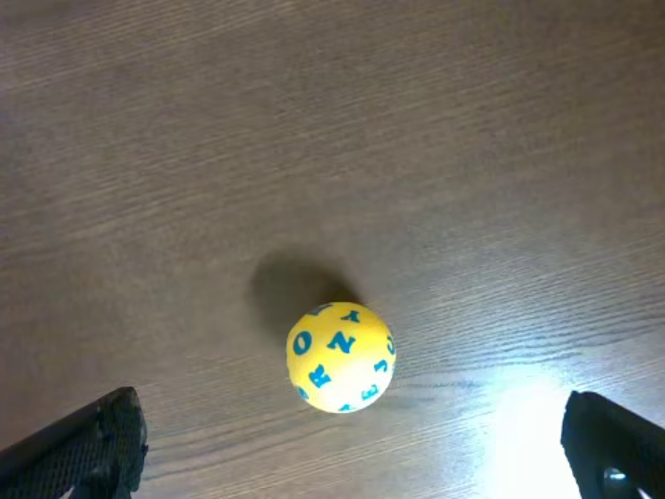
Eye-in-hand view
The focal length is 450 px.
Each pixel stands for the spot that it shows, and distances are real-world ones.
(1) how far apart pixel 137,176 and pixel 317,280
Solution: Approximately 5.3in
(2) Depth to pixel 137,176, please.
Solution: Approximately 11.6in
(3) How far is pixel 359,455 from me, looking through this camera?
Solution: Approximately 12.6in
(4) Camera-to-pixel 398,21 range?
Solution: Approximately 11.2in
